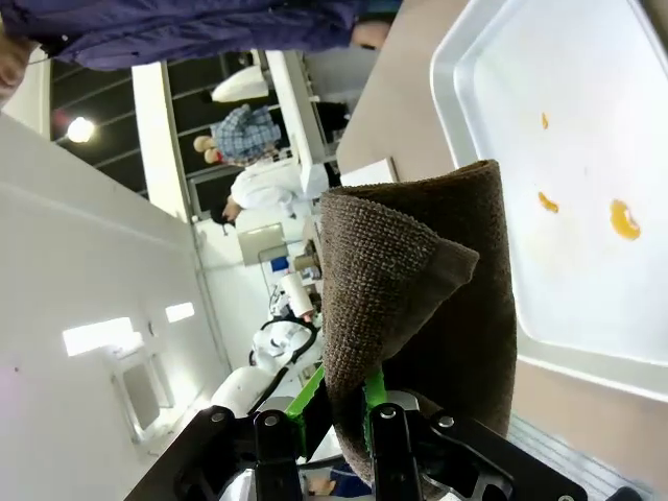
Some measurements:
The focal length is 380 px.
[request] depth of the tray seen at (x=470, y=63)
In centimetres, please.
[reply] About 35.9 centimetres.
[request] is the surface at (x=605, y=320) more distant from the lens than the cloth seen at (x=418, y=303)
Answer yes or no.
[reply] Yes.
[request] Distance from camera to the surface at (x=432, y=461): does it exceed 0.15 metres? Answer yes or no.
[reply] No.
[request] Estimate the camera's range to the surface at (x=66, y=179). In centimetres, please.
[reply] About 247.2 centimetres.
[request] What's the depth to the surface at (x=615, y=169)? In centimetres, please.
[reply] About 22.2 centimetres.
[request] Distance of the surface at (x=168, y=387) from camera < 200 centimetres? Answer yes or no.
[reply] No.
